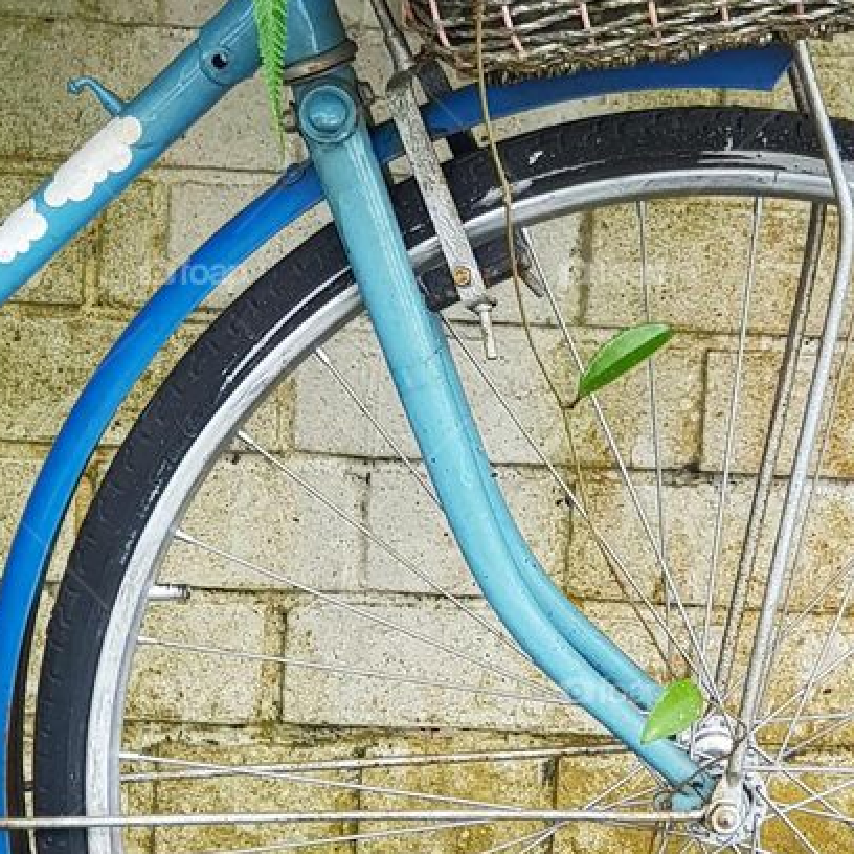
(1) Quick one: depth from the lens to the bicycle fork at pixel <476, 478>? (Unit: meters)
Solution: Roughly 1.81 meters from the viewpoint.
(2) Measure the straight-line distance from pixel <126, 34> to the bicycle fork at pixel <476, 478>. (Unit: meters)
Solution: approx 0.58 meters
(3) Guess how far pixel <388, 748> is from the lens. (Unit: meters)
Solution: Its depth is about 2.32 meters.
